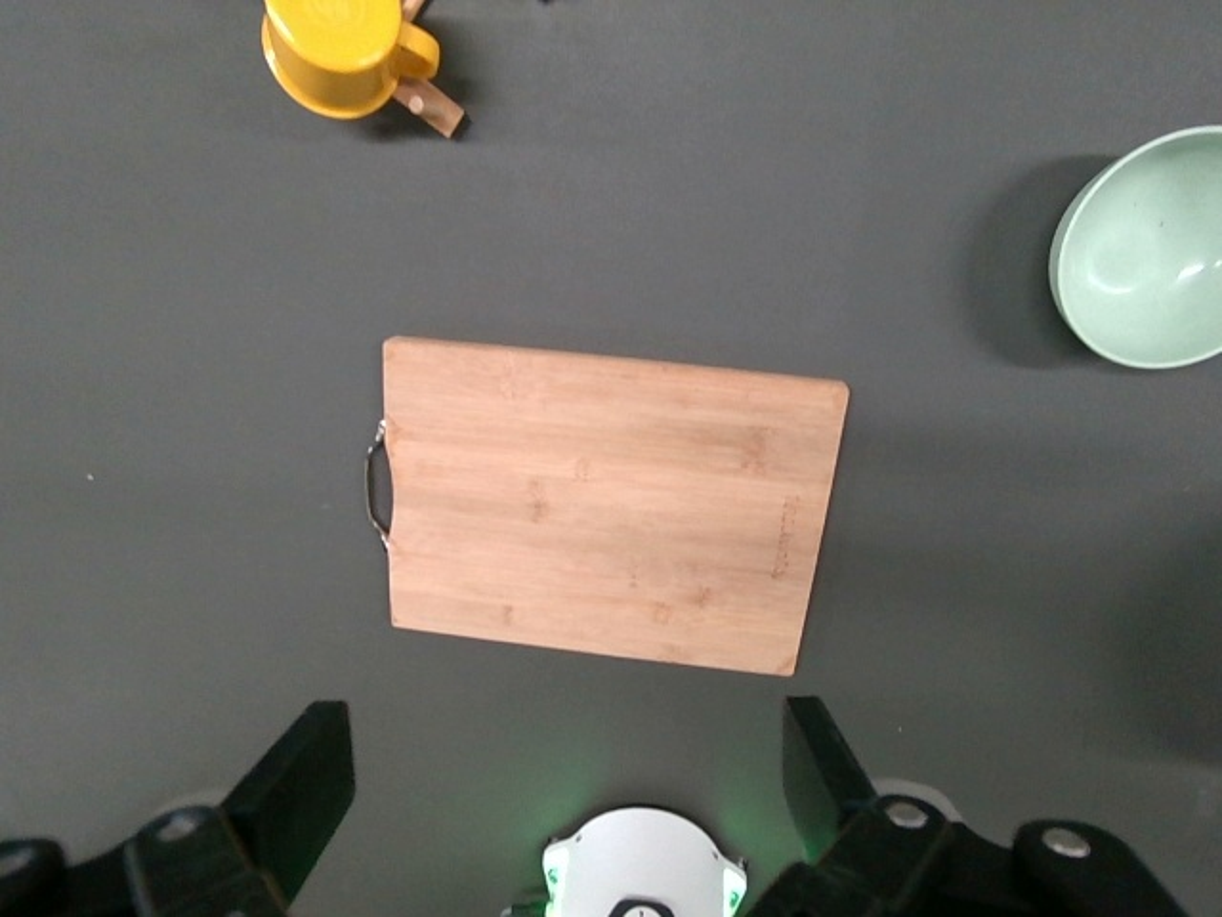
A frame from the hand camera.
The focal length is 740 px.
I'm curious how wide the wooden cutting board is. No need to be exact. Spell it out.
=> Thirty-two centimetres.
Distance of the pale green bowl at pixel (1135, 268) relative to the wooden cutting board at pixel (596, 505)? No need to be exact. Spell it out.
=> Thirty-nine centimetres.
